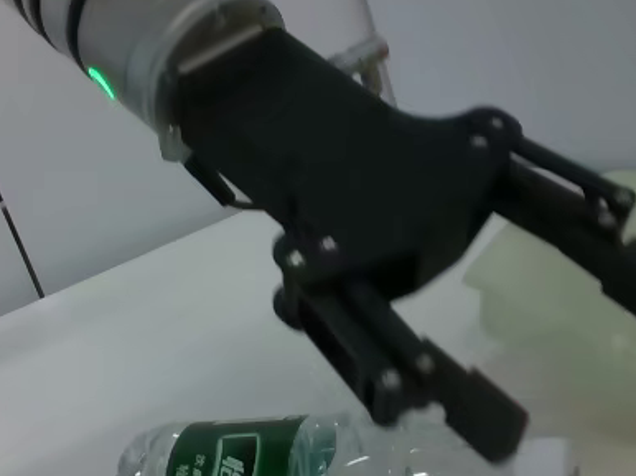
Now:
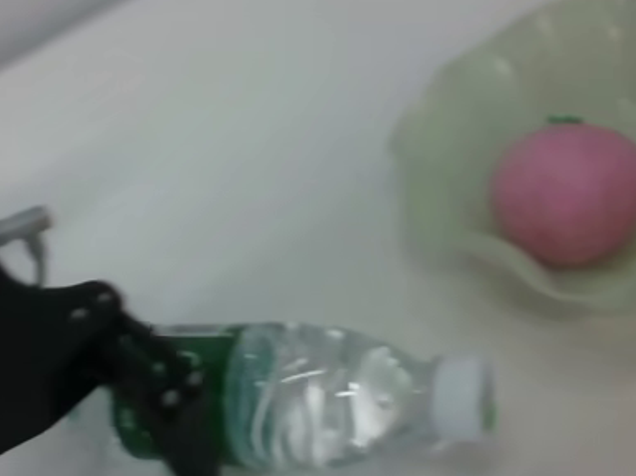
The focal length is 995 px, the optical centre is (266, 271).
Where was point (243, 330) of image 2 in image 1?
[305, 417]
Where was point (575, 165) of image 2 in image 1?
out of view
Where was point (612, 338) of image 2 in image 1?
out of view
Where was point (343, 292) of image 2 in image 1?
hidden
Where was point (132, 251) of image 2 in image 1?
[191, 409]
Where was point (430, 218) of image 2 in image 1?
[505, 333]
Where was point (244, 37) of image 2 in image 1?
hidden
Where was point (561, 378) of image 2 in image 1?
out of view
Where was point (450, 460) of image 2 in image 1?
out of view
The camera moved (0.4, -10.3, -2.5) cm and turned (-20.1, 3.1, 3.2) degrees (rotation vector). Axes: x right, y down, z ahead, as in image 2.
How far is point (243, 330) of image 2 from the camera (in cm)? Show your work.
Match in image 1: (305, 417)
Lens distortion: small
Without the rotation = (305, 417) rotated by (20.1, -3.1, -3.2) degrees = (249, 63)
Disparity in y = 63 - 330 = -267 px
Pixels from centre = 63 - 271 = -208 px
Depth = (focal length * move down - pixels from centre * move ahead) / disparity = (995 * (-10.3) - (-208) * (-2.5)) / (-267) = (-10248.5 - 520) / (-267) = -10768.5 / (-267) = 40.3 cm
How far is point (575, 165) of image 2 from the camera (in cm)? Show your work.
Match in image 1: out of view, so can't triangulate
Depth by eye ≈ 41.6 cm
